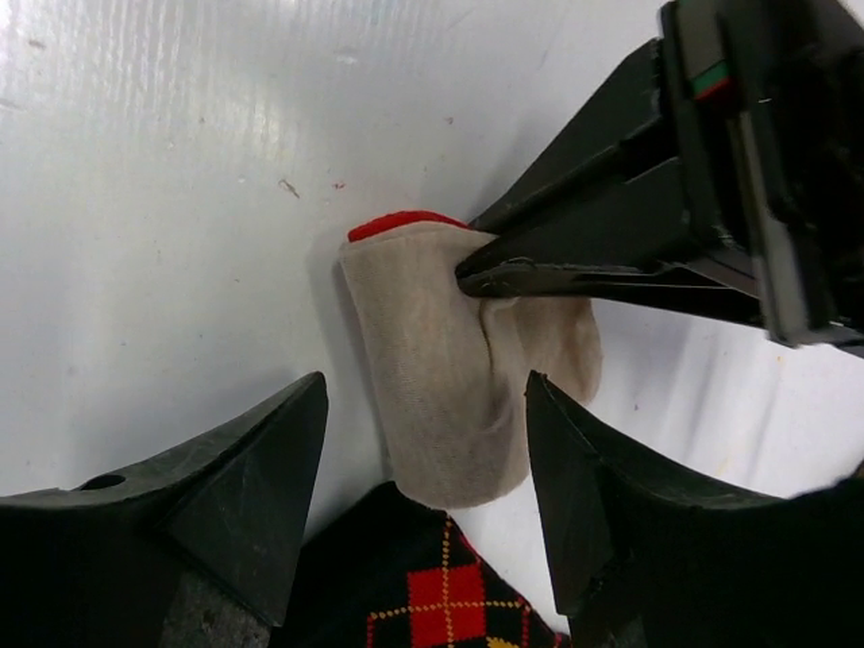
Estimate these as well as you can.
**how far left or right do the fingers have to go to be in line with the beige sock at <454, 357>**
0.8 centimeters to the right

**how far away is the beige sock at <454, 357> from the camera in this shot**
roughly 15.4 centimeters

